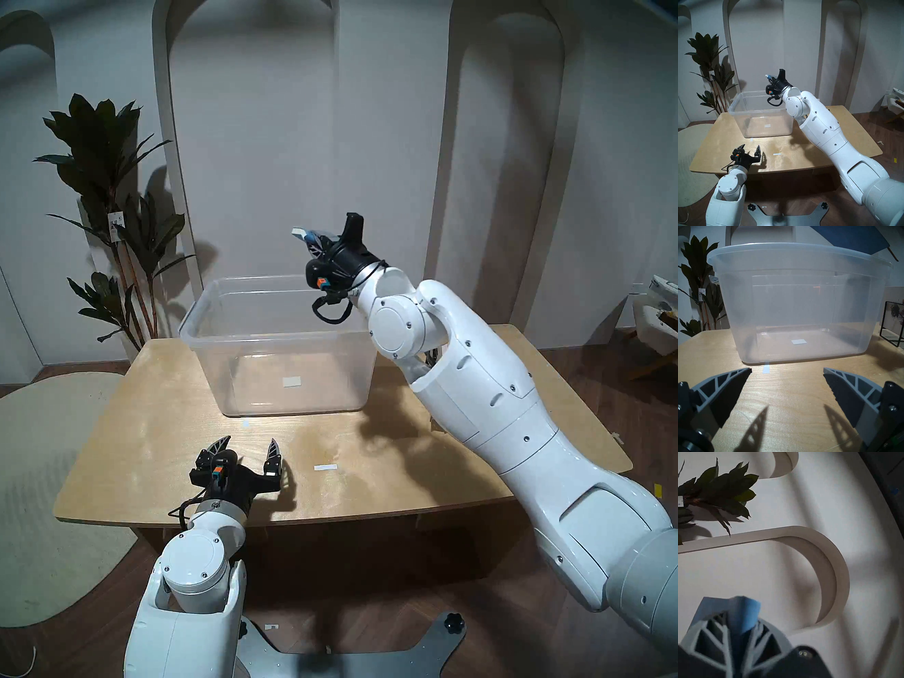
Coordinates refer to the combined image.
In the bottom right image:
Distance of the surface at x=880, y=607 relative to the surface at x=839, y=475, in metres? 1.281 metres
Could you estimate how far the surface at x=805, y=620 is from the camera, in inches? 60.0 inches
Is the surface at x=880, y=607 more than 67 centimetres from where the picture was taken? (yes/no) yes
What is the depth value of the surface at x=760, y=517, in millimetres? 1440 millimetres
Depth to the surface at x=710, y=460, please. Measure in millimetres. 1648 millimetres
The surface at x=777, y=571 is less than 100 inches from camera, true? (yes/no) yes
